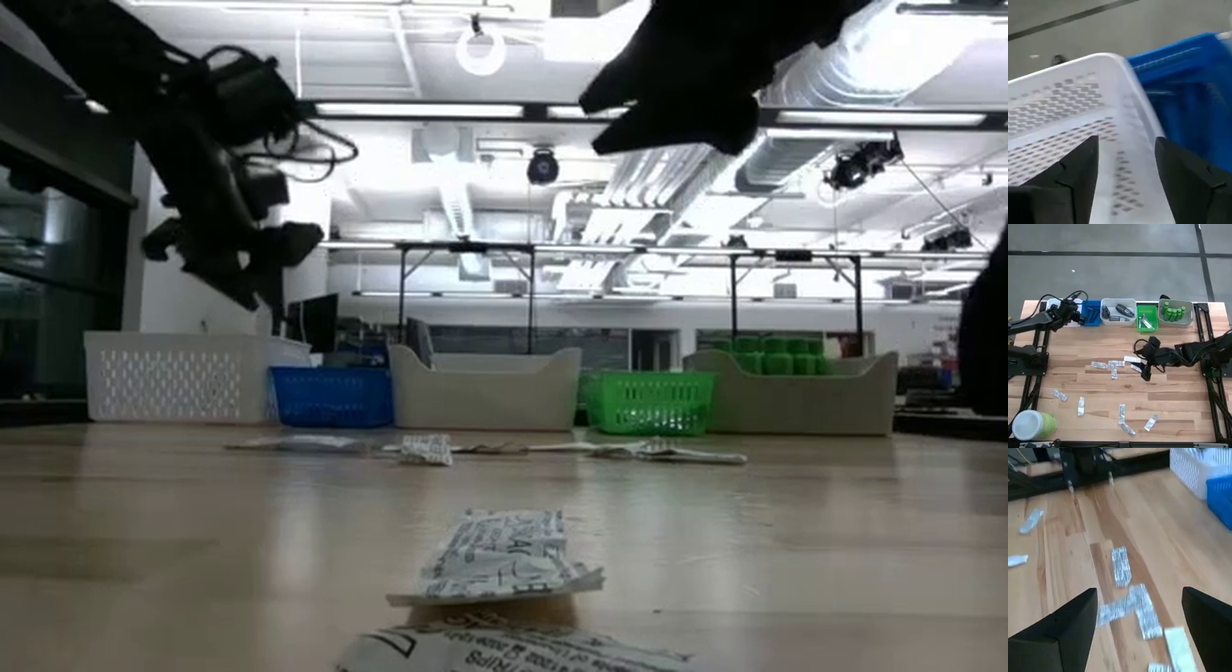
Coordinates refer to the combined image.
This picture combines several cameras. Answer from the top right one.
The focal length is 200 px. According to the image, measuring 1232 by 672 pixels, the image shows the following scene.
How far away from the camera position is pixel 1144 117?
15.2 centimetres

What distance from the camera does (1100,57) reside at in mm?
174

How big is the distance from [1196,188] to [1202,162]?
0.042 ft

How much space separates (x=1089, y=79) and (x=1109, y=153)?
0.267ft

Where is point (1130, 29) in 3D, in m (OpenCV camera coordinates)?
(0.073, -0.606, 1.478)

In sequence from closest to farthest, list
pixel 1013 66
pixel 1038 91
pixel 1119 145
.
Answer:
pixel 1038 91 → pixel 1119 145 → pixel 1013 66

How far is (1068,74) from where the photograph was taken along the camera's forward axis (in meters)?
0.18

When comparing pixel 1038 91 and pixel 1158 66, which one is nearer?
pixel 1038 91

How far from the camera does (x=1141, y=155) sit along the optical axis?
0.703 ft

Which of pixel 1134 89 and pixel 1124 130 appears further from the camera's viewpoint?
pixel 1124 130

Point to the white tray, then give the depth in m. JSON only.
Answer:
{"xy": [1020, 118], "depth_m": 0.208}

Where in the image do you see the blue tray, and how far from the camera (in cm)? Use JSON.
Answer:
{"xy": [1200, 93], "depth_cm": 24.0}

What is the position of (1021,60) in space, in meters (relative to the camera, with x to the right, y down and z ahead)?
(-0.724, -0.381, 1.436)

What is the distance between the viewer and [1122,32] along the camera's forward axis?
1.47 metres

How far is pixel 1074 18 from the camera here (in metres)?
1.59

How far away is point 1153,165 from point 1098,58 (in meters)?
0.12

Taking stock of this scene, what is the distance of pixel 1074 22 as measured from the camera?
1.56 m

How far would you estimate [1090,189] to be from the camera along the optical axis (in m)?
0.08

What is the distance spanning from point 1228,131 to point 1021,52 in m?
1.59
